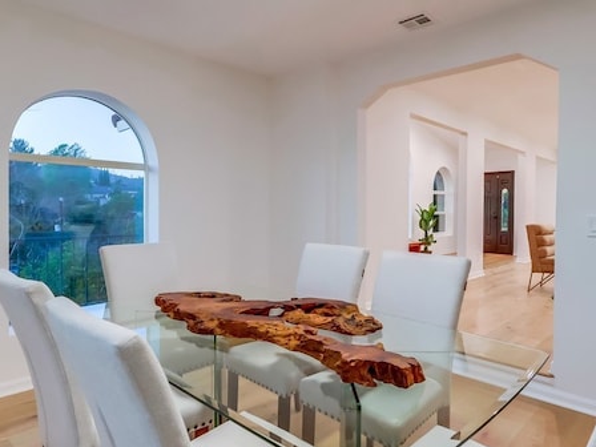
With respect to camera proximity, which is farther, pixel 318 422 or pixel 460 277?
pixel 460 277

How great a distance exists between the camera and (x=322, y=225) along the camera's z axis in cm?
380

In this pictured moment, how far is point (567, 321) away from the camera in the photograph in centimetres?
255

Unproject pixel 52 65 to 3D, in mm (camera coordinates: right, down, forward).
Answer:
(-1609, -1029, 2879)

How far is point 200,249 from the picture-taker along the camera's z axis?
145 inches

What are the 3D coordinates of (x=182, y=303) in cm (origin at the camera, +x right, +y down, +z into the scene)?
(-55, 39, 207)

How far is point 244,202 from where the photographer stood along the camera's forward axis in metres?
4.01

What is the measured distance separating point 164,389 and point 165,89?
3097 mm

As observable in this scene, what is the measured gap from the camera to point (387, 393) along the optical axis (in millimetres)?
1374

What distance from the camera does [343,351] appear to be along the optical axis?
4.65ft

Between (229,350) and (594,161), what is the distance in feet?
7.44

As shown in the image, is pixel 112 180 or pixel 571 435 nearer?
pixel 571 435

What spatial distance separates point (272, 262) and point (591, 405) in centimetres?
268

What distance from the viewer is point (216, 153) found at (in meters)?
3.80

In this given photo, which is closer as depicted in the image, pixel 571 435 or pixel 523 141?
pixel 571 435

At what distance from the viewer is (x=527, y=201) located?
9050 millimetres

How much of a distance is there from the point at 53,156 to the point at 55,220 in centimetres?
45

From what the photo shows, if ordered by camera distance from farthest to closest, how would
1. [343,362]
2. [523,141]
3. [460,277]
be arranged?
[523,141] > [460,277] > [343,362]

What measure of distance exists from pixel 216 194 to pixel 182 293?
1.55 metres

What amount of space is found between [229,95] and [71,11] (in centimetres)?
137

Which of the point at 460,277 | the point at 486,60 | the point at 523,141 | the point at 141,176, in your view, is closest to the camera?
the point at 460,277

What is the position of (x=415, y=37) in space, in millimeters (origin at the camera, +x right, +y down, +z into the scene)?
(857, -1347, 3209)

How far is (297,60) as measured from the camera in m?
3.71
